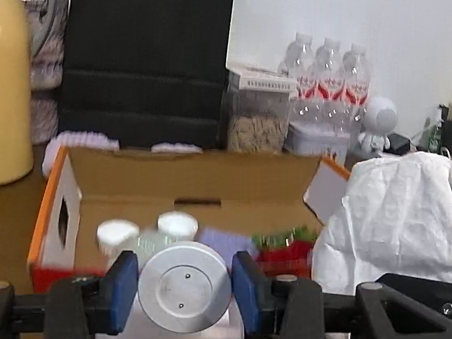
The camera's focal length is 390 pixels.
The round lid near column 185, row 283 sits 14.3 cm from the camera.
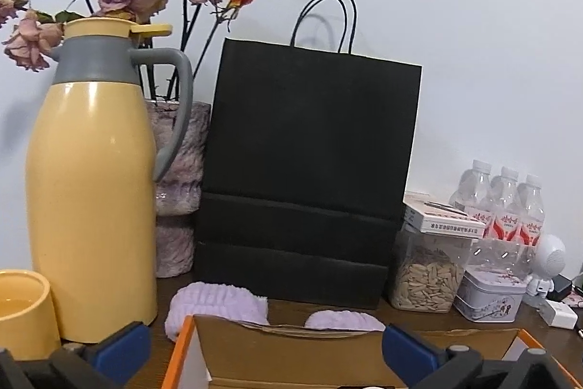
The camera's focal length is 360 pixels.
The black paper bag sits 41.8 cm from the camera.
